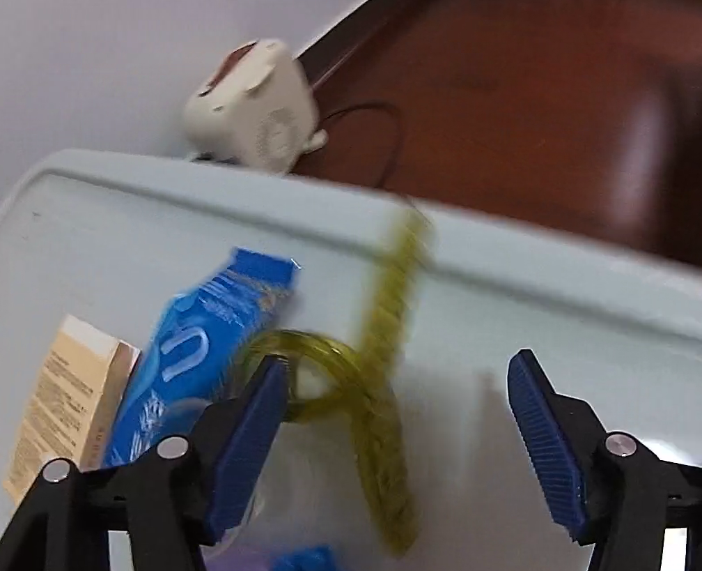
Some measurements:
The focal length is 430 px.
Can you tell how far the spot at pixel (143, 66) is from the camera?
Options: 83.2 cm | 56.3 cm
56.3 cm
Along the viewing direction, how far away is the dark wood floor seen at (569, 86)?
Options: 76.6 cm | 132.8 cm
76.6 cm
Between the spot at pixel (106, 137) and the dark wood floor seen at (569, 86), what's the distance?
Options: 90.4 cm | 50.4 cm
90.4 cm
Figure out whether the spot at pixel (622, 418) or the spot at pixel (299, 94) is nearer the camera.
Options: the spot at pixel (299, 94) | the spot at pixel (622, 418)
the spot at pixel (622, 418)
What's the depth of the spot at pixel (320, 38) in this frame?
Options: 179.8 cm | 86.6 cm
86.6 cm
Estimate, in the real 3D scene, the distance from the spot at pixel (320, 38) to the spot at pixel (622, 418).
Options: 185.9 cm | 97.8 cm | 27.1 cm | 51.4 cm
97.8 cm
Which one is deeper in the image, the spot at pixel (184, 354) or the spot at pixel (106, 137)?
Options: the spot at pixel (184, 354) | the spot at pixel (106, 137)
the spot at pixel (106, 137)
